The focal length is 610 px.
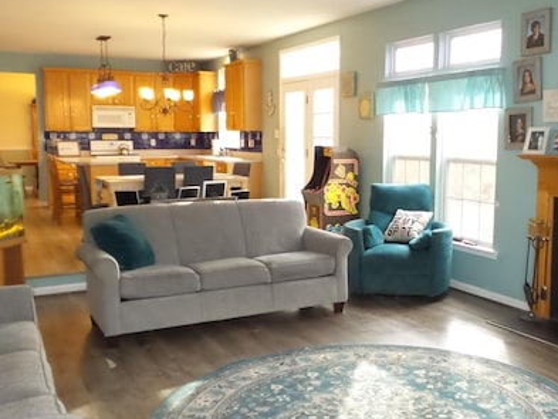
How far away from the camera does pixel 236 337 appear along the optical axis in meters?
4.61

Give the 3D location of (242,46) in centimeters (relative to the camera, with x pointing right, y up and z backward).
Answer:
(-60, 270, -1015)

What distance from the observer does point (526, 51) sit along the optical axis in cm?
494

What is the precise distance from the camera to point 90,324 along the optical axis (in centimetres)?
499

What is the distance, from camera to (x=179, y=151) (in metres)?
12.7

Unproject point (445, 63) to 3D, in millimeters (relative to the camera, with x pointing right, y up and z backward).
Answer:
(1647, 1452, -5908)

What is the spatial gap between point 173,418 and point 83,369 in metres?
1.04

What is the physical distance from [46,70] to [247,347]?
871 centimetres

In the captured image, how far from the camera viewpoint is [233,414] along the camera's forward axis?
130 inches

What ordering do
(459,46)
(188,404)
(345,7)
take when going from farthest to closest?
(345,7) > (459,46) > (188,404)

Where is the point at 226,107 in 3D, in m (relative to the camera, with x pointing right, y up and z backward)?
(-0.89, 1.76, -10.62)

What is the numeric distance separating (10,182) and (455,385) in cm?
319

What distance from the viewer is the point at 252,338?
4558 millimetres

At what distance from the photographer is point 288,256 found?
5086 millimetres

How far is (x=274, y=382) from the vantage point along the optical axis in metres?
3.70

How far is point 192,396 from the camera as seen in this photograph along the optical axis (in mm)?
3565

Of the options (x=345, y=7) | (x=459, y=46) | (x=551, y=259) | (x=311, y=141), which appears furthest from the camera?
(x=311, y=141)

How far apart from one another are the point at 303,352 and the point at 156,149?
354 inches

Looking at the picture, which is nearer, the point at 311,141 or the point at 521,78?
the point at 521,78

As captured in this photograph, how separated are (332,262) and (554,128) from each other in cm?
210

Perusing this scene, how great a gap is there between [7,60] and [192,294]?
8.61m

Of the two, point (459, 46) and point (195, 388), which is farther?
point (459, 46)
